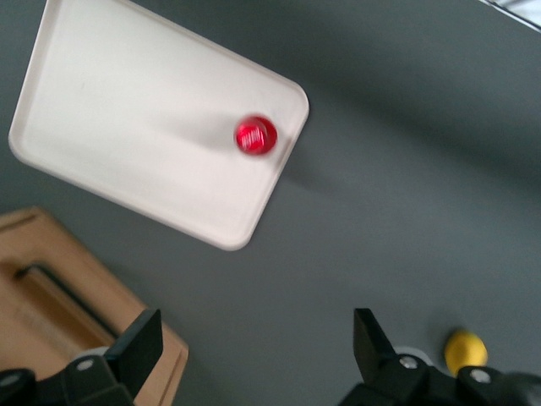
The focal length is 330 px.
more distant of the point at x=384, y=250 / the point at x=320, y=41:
the point at x=384, y=250
